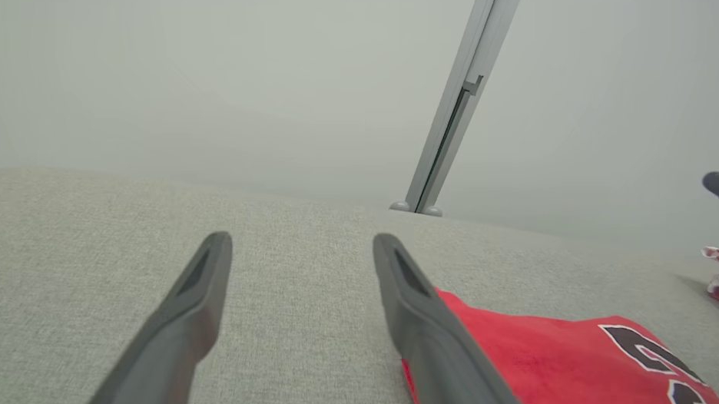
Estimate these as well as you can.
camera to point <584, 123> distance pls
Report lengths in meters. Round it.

About 0.76 meters.

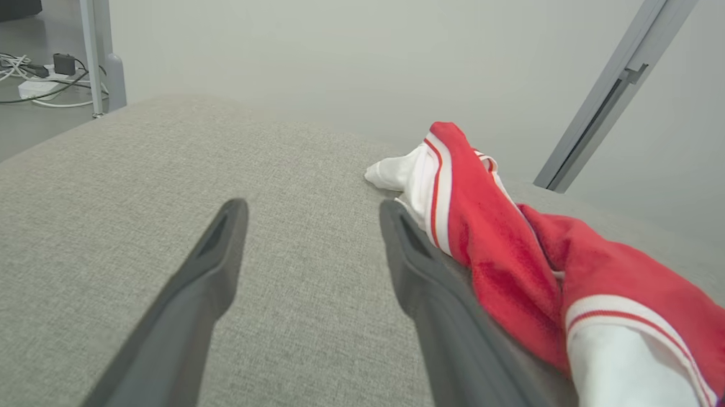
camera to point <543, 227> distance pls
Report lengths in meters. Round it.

About 0.24 meters.

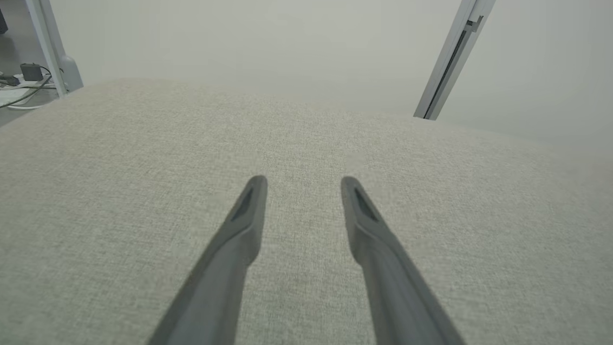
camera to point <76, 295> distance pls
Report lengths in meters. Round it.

About 0.14 meters.

